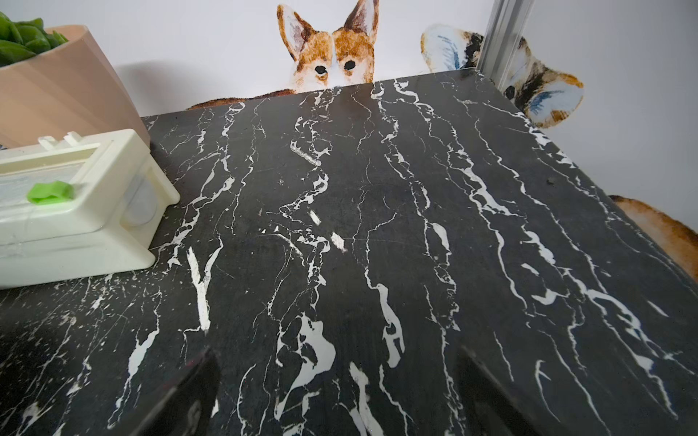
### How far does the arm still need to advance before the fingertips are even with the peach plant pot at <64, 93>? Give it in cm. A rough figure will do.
19

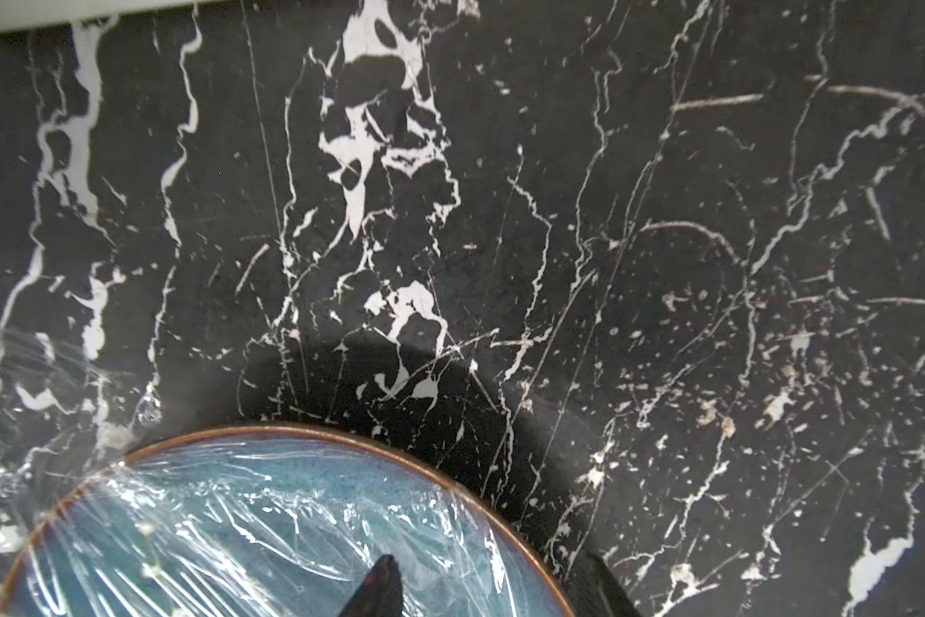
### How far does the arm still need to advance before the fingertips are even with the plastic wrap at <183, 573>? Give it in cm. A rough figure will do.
3

